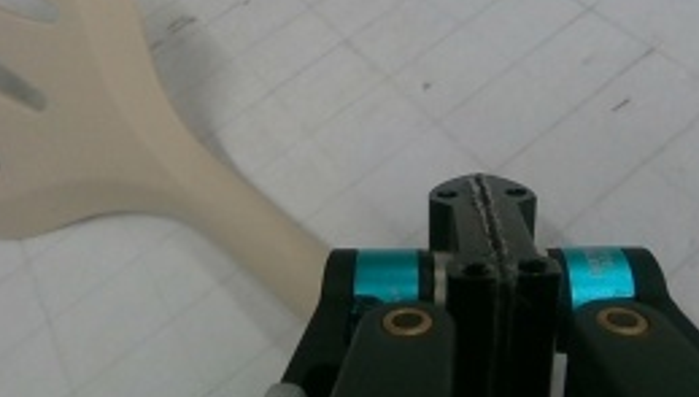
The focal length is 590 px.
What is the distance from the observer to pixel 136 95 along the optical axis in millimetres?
137

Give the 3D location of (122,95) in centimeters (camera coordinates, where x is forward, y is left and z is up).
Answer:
(13.6, 4.9, 2.3)

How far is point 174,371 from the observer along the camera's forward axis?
0.395 feet

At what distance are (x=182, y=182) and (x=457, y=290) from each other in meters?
0.081

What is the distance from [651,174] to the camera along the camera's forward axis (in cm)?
11.0

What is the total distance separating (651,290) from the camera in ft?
0.229

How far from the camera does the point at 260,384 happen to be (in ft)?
0.367

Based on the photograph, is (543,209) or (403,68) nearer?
(543,209)

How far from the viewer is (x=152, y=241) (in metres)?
0.140

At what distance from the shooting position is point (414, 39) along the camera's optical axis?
0.149 metres

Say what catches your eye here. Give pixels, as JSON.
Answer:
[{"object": "slotted blade", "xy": [9, 87]}]

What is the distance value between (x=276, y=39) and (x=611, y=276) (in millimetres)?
120

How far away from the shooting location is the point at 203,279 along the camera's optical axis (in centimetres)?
13.0

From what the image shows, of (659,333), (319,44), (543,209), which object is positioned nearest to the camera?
(659,333)

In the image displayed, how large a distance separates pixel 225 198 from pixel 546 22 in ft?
0.282

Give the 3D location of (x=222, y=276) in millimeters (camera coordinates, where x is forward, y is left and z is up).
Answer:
(129, 27, -17)

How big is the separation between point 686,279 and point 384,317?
0.064m

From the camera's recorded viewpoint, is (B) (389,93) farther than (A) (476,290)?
Yes
